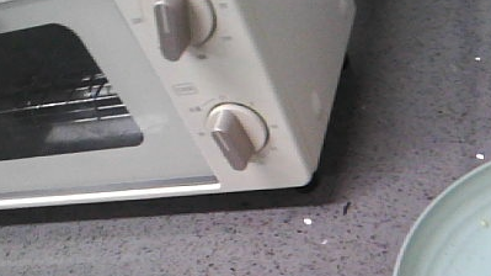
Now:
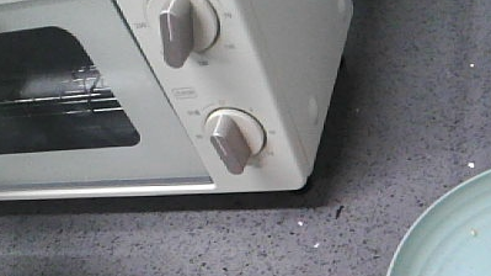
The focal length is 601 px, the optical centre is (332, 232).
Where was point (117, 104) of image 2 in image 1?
[120, 101]
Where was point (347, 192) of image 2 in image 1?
[354, 189]
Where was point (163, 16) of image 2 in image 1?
[157, 8]
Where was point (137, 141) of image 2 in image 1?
[141, 140]
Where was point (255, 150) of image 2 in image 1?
[258, 146]
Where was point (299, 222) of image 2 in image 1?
[306, 220]
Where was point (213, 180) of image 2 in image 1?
[218, 179]
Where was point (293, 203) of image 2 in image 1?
[300, 202]
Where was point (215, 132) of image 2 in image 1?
[216, 127]
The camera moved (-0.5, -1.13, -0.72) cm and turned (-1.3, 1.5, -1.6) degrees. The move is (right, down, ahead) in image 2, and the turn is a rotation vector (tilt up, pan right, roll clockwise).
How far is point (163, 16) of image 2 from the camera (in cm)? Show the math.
Same point in image 1: (157, 8)
Lens distortion: small
Without the rotation = (157, 8) rotated by (1.3, -1.5, 1.6) degrees = (145, -15)
Disparity in y = -15 - 16 = -31 px
Pixels from centre = -15 - 232 = -247 px
Depth = (focal length · move down - pixels from centre · move ahead) / disparity = (601 · (-1.13) - (-247) · (-0.72)) / (-31) = (-679.13 - 177.84) / (-31) = -856.97 / (-31) = 27.6 cm
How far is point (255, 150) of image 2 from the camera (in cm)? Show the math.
Same point in image 1: (258, 146)
Lens distortion: small
Without the rotation = (258, 146) rotated by (1.3, -1.5, 1.6) degrees = (244, 129)
Disparity in y = 129 - 150 = -21 px
Pixels from centre = 129 - 232 = -103 px
Depth = (focal length · move down - pixels from centre · move ahead) / disparity = (601 · (-1.13) - (-103) · (-0.72)) / (-21) = (-679.13 - 74.16) / (-21) = -753.29 / (-21) = 35.9 cm
